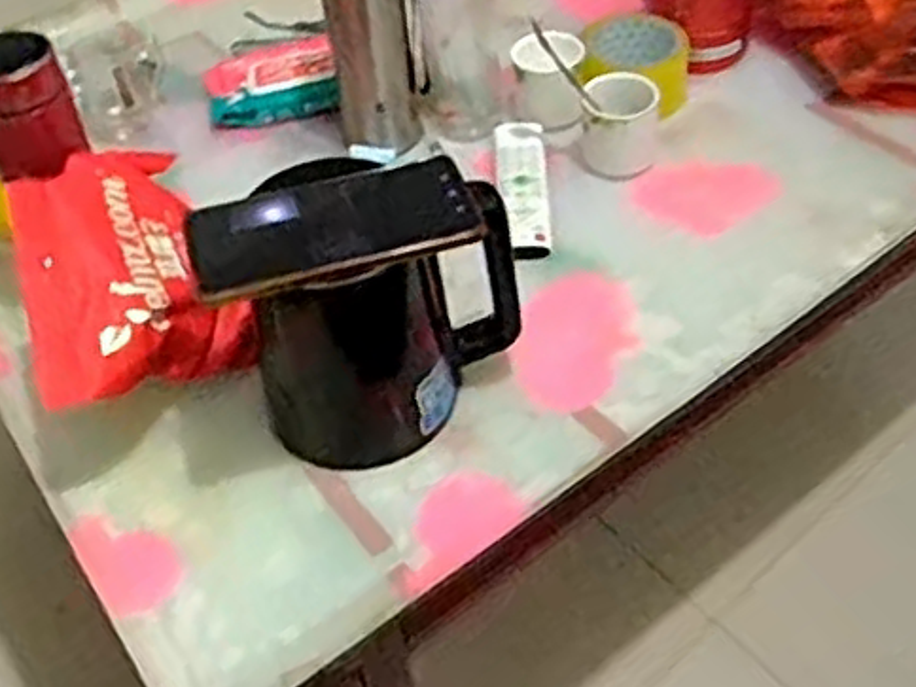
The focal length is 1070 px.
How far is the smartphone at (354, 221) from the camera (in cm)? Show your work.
Edges: (190, 264), (479, 199)
Real size parallel to the image plane ≈ 17.4 cm
Size in the image = √((479 − 190)² + (264 − 199)²) = 296 px
Depth = focal length × real size ÷ size in the image = 1070 × 17.4 ÷ 296 = 62.9 cm
